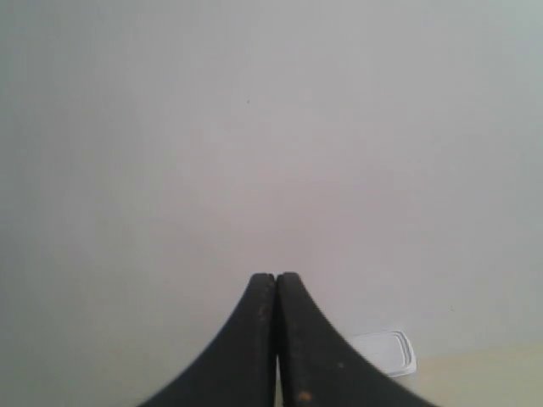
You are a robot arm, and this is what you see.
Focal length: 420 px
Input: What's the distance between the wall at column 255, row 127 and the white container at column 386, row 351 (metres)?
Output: 0.421m
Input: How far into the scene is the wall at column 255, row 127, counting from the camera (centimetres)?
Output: 68.5cm
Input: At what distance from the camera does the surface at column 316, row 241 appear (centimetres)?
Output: 71.7cm
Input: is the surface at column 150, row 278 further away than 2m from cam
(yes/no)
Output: no
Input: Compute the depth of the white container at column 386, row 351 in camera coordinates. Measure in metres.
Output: 0.682m
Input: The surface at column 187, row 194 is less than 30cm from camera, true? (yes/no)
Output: no
